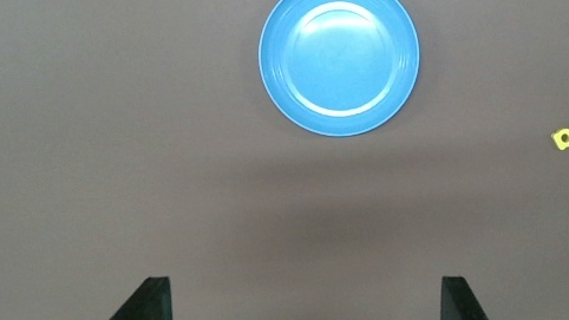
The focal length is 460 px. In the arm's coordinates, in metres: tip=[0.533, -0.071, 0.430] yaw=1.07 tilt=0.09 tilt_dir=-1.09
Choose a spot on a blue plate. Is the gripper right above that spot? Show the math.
Blue plate: pixel (339, 54)
Where the gripper would land: (346, 106)
Offset right in the image ≈ -0.007 m
Offset up in the image ≈ 0.066 m
Image right, in the arm's axes = (cos(yaw), sin(yaw)) = (cos(1.07), sin(1.07)) = (0.480, 0.877)
Image up, in the arm's axes = (-sin(yaw), cos(yaw)) = (-0.877, 0.480)
Move = offset right × image right + offset up × image up = -0.007 × (0.480, 0.877) + 0.066 × (-0.877, 0.480) = (-0.061, 0.026) m
Goal = tip + move = (0.533, -0.071) + (-0.061, 0.026) = (0.472, -0.045) m
Length of the move = √((-0.061)² + 0.026²) = 0.066 m
Lined up (within 0.02 m)? 0.066 ≥ 0.02, so no
